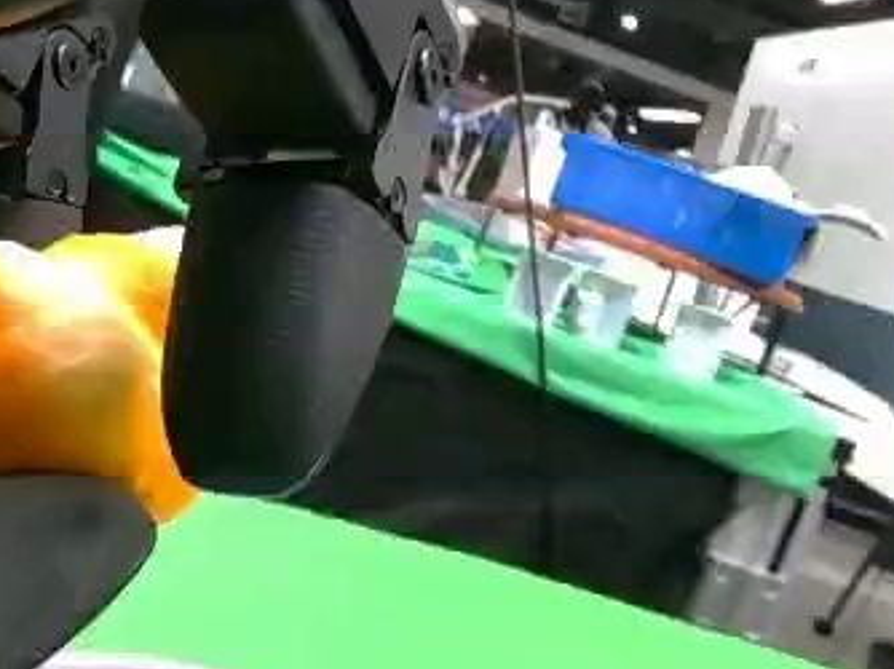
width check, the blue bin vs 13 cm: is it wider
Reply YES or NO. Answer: NO
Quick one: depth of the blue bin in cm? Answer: 99.7
